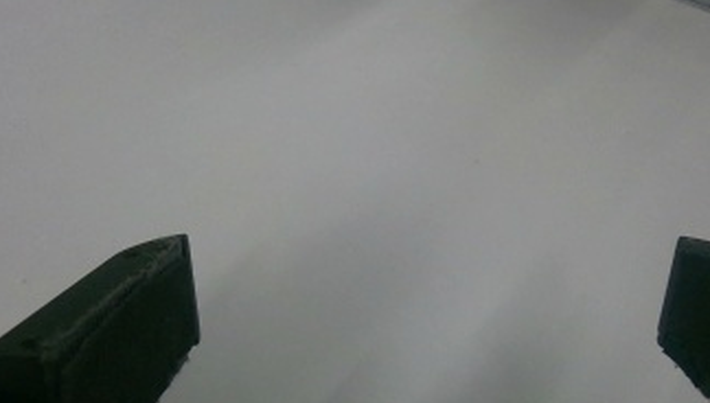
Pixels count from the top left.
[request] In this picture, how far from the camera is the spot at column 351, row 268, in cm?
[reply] 16.5
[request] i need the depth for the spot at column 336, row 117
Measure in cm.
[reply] 21.3
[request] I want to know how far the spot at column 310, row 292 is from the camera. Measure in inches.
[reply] 6.3
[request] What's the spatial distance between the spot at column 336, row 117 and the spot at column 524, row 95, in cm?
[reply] 9.1
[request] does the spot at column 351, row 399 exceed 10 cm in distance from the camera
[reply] Yes
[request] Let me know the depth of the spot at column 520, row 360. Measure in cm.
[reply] 14.4
